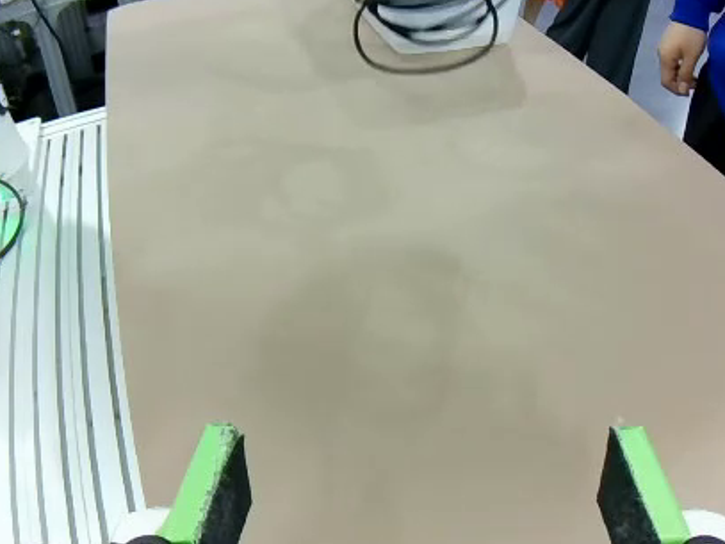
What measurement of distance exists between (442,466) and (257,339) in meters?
0.166

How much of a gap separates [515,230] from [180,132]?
0.379 meters

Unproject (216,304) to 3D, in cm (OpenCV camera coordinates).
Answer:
(-11.4, 2.5, 49.3)

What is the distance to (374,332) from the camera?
0.467 meters

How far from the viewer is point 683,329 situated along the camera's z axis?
1.487ft

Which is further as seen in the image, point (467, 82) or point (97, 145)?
point (97, 145)

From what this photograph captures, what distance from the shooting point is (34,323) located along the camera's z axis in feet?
2.248

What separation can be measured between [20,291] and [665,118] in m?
2.390

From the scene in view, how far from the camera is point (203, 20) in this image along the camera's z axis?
920mm

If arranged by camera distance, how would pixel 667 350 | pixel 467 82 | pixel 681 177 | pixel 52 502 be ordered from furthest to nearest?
1. pixel 467 82
2. pixel 681 177
3. pixel 52 502
4. pixel 667 350

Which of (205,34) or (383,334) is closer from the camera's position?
(383,334)

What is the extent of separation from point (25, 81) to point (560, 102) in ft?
7.896

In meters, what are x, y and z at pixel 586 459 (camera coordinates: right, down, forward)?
(0.141, 0.120, 0.382)

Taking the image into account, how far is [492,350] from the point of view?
1.475 ft

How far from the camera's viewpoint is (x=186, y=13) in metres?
0.950

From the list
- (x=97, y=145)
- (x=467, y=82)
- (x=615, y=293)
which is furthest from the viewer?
(x=97, y=145)

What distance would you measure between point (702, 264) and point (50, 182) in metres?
0.862

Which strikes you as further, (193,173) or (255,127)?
(255,127)

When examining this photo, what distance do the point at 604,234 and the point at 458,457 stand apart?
256 mm

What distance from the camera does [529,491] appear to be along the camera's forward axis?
36.9 cm

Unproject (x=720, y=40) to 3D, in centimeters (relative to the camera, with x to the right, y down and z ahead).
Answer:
(49.6, -32.6, 76.4)

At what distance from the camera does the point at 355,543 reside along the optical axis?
0.352 meters

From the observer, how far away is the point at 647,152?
2.055ft
